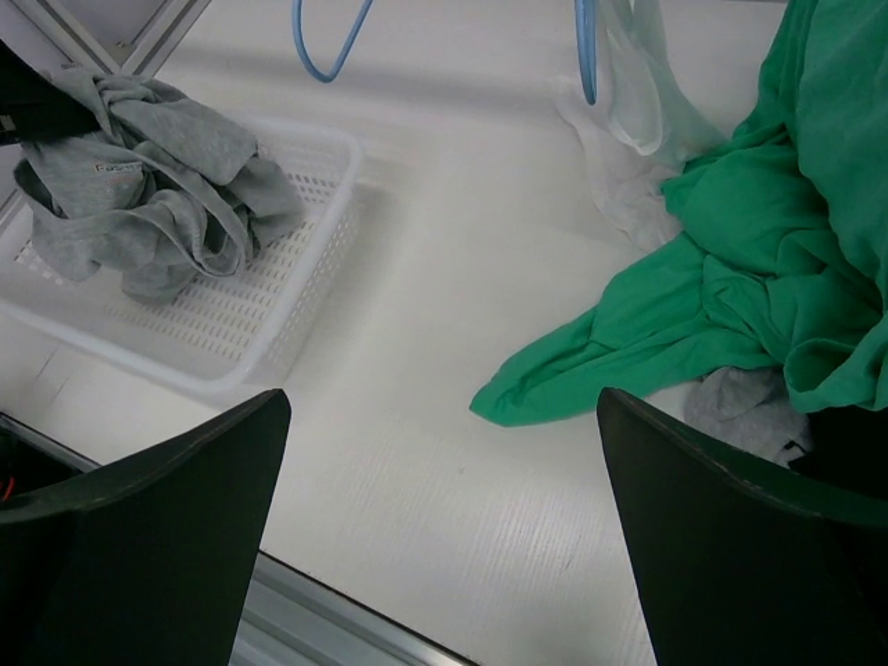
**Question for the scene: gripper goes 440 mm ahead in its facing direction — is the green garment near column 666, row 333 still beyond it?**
no

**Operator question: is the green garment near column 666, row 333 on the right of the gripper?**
yes

